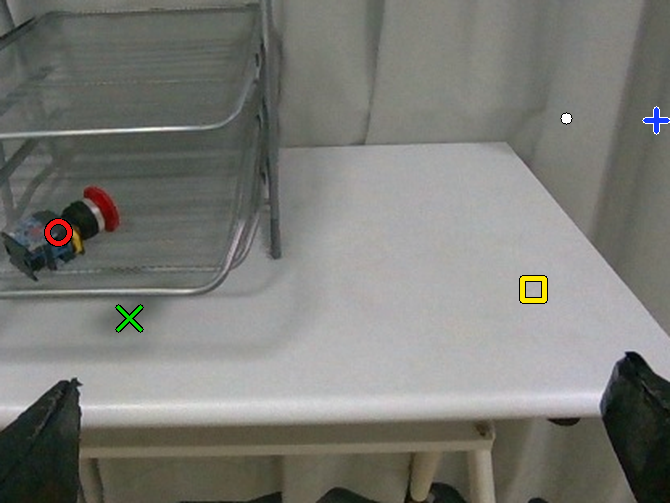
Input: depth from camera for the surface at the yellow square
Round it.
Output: 58 cm
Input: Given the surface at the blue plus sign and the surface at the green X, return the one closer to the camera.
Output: the surface at the green X
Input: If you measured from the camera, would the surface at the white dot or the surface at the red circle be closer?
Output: the surface at the red circle
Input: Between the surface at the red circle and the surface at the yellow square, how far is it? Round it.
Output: 40 cm
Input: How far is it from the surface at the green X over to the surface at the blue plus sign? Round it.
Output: 65 cm
